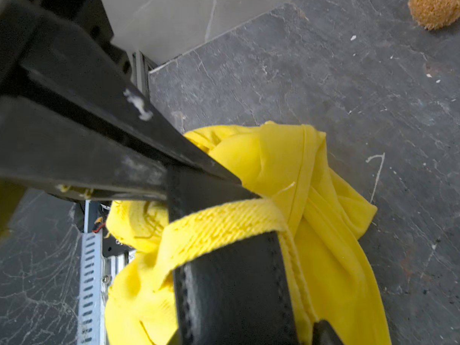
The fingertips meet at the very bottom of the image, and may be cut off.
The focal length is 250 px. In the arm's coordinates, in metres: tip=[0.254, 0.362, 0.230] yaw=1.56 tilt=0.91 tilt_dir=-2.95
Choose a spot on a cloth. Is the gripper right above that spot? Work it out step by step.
Cloth: pixel (310, 205)
Where the gripper would land: (260, 331)
Error right in the image ≈ 0.015 m
Error up in the image ≈ 0.108 m
Image right, in the arm's axes = (cos(yaw), sin(yaw)) = (cos(1.56), sin(1.56)) = (0.011, 1.000)
Image up, in the arm's axes = (-sin(yaw), cos(yaw)) = (-1.000, 0.011)
Move = error right × image right + error up × image up = 0.015 × (0.011, 1.000) + 0.108 × (-1.000, 0.011) = (-0.108, 0.016) m
Target = tip + move = (0.254, 0.362) + (-0.108, 0.016) = (0.146, 0.378) m
Length of the move = √((-0.108)² + 0.016²) = 0.109 m
Lined up (within 0.02 m)? 0.109 ≥ 0.02, so no
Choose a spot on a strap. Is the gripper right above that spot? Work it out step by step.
Strap: pixel (232, 292)
Where the gripper would land: (260, 331)
Error right in the image ≈ 0.000 m
Error up in the image ≈ 0.011 m
Image right, in the arm's axes = (cos(yaw), sin(yaw)) = (cos(1.56), sin(1.56)) = (0.011, 1.000)
Image up, in the arm's axes = (-sin(yaw), cos(yaw)) = (-1.000, 0.011)
Move = error right × image right + error up × image up = 0.000 × (0.011, 1.000) + 0.011 × (-1.000, 0.011) = (-0.011, 0.000) m
Target = tip + move = (0.254, 0.362) + (-0.011, 0.000) = (0.243, 0.362) m
Length of the move = √((-0.011)² + 0.000²) = 0.011 m
Lined up (within 0.02 m)? 0.011 < 0.02, so yes
